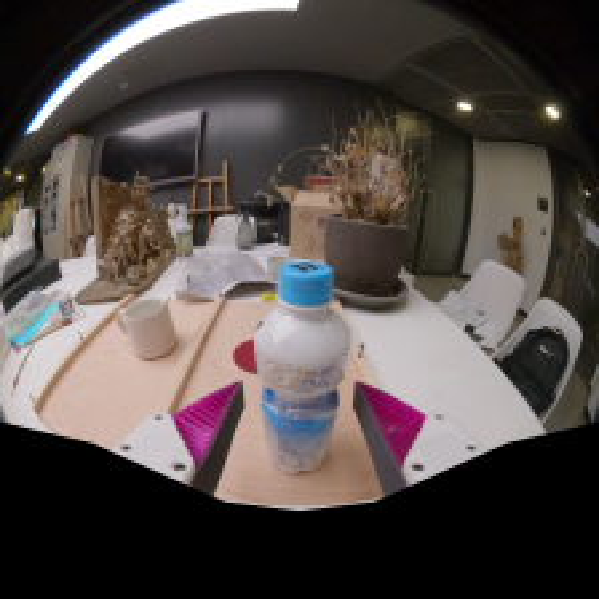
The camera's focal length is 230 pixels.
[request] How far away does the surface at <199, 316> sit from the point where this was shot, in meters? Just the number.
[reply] 0.470
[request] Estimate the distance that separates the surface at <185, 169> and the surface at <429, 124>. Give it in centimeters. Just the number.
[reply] 334.4
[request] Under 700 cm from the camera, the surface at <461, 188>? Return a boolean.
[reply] true
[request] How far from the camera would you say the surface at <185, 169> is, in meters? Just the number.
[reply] 2.014
